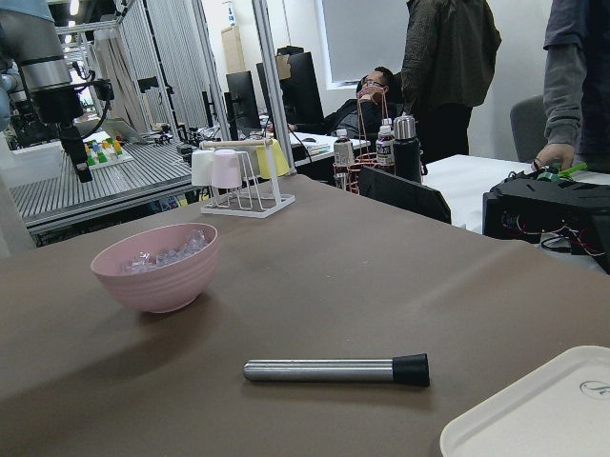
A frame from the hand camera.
Where along the depth axis is the surface at [57, 425], counting from the camera? -> 19.4 inches.
distance from camera to the surface at [178, 268]? -> I'd estimate 24.7 inches.
How much more remote from the camera is the surface at [550, 225] than the surface at [580, 288]? -> 12.3 inches farther.
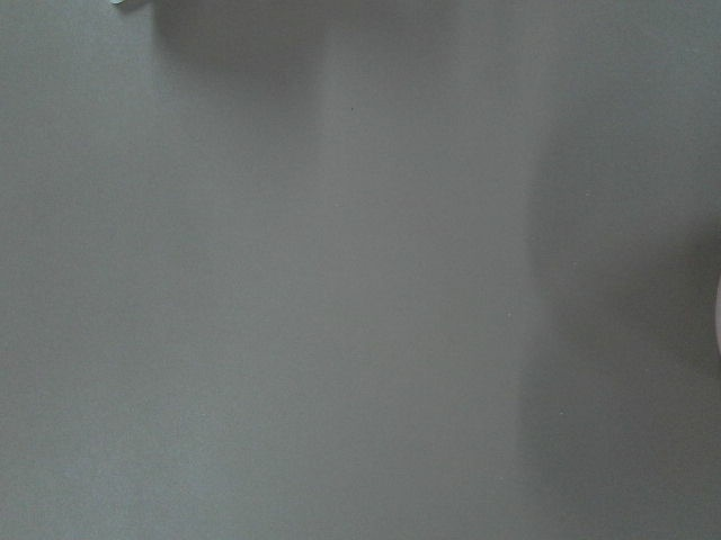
Where along the depth axis is the surface at [223, 360], counting from the camera? -> 13.2 inches.
distance from camera to the surface at [613, 114]? -> I'd estimate 12.7 inches.
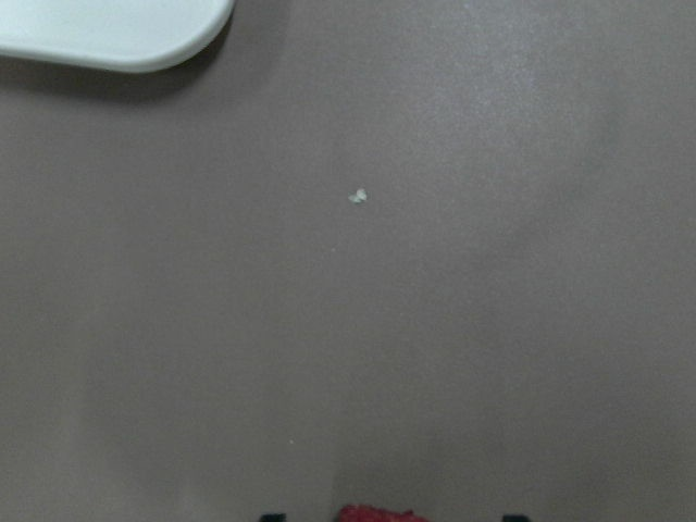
Where along the depth axis is the surface at [365, 64], counting from the camera? -> 7.1 inches.
distance from camera to the surface at [216, 259]? -> I'd estimate 6.7 inches.
